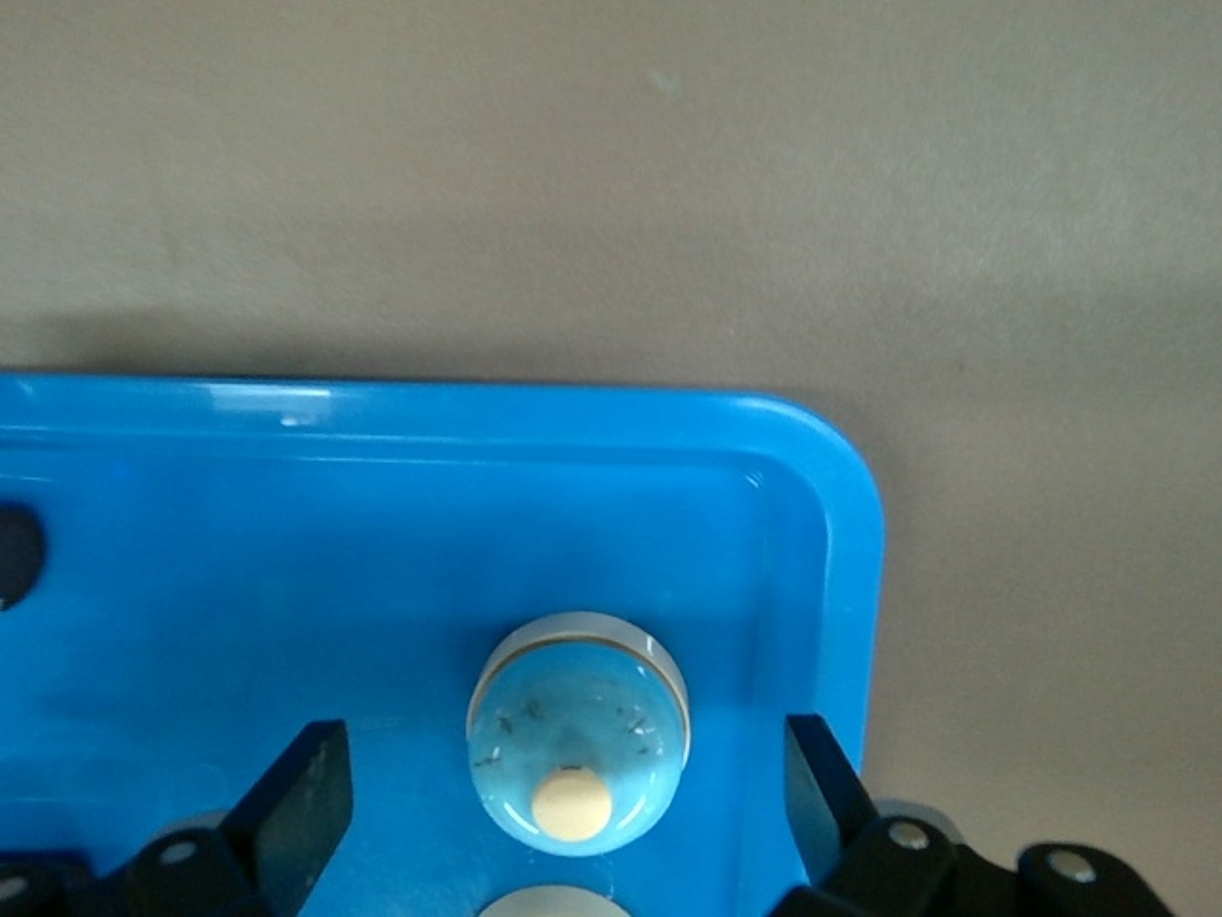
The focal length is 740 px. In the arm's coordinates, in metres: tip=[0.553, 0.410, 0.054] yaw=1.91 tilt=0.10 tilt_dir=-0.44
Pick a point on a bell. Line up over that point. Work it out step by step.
Bell: at (575, 726)
Going straight down, the gripper lands at: (579, 672)
Gap right in the picture ≈ -0.001 m
Gap up in the picture ≈ -0.011 m
Picture right, in the arm's axes = (cos(yaw), sin(yaw)) = (cos(1.91), sin(1.91)) = (-0.333, 0.943)
Picture up, in the arm's axes = (-sin(yaw), cos(yaw)) = (-0.943, -0.333)
Move = gap right × picture right + gap up × picture up = -0.001 × (-0.333, 0.943) + (-0.011) × (-0.943, -0.333) = (0.011, 0.003) m
New position = tip + move = (0.553, 0.410) + (0.011, 0.003) = (0.564, 0.413) m
Length of the move = √(0.011² + 0.003²) = 0.011 m
Already lined up (within 0.02 m)? 0.011 < 0.02, so yes
